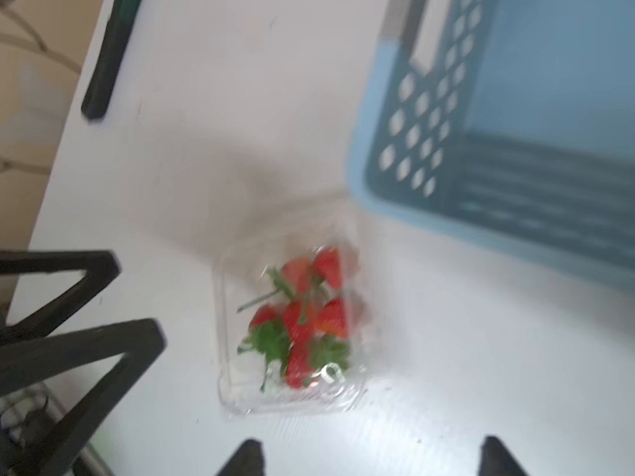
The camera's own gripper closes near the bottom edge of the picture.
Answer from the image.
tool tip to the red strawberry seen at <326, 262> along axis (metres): 0.157
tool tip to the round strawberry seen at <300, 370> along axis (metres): 0.127
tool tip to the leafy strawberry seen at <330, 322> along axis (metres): 0.135
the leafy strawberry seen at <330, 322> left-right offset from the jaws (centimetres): left: 1.8
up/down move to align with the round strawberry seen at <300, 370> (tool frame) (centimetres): down: 9.0
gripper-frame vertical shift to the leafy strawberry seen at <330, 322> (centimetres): down: 6.1
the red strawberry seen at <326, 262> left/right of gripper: left
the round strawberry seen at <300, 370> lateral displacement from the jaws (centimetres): left: 3.8
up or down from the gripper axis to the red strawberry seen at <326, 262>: down
